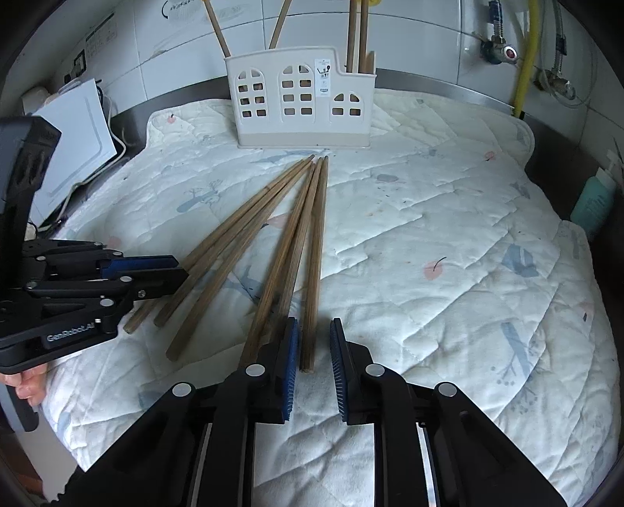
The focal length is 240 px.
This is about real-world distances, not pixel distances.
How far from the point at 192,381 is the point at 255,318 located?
0.051m

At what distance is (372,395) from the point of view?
6.9 centimetres

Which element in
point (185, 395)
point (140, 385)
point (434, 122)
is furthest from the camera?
point (434, 122)

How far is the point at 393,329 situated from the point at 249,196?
0.172 m

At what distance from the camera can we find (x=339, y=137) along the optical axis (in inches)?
11.03

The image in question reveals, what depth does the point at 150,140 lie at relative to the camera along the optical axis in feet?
1.325

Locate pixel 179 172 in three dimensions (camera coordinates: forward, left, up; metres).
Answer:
(0.273, 0.178, 0.126)

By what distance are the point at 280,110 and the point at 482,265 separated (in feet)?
0.925

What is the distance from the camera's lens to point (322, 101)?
0.245m

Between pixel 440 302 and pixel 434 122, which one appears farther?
pixel 434 122

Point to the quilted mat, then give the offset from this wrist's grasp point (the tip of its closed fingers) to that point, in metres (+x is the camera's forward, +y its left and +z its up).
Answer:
[449, 234], offset (0.043, -0.112, 0.062)

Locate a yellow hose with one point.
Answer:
(527, 59)

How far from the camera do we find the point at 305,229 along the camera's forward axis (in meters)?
0.175

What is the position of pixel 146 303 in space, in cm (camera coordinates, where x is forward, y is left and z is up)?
(13.7, 11.4, -2.6)

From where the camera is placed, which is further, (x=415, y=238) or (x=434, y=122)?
(x=434, y=122)

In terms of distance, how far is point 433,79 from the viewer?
0.839ft

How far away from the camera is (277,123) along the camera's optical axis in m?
0.273

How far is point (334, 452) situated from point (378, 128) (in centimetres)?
40.1

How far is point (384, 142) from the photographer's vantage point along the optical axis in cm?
30.5

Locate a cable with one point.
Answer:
(124,147)
